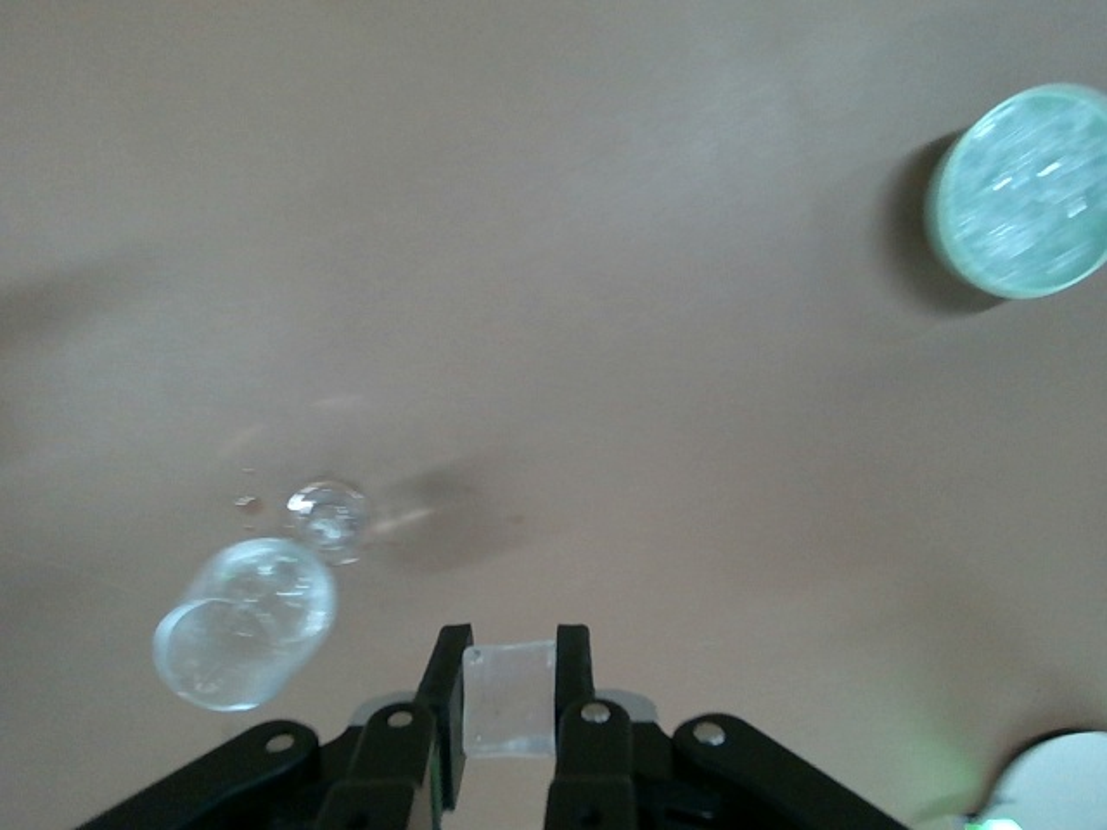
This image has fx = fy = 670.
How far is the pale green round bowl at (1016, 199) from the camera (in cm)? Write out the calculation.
Physical size ~ 13.4 cm
Opposite edges: (1016, 95), (1016, 298)
Size in the image = 298 - 95 = 203 px
Depth = focal length * physical size / size in the image = 670 * 13.4 / 203 = 44.2 cm
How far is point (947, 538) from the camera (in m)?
0.549
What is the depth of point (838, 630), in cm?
56.1
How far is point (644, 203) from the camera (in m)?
0.489
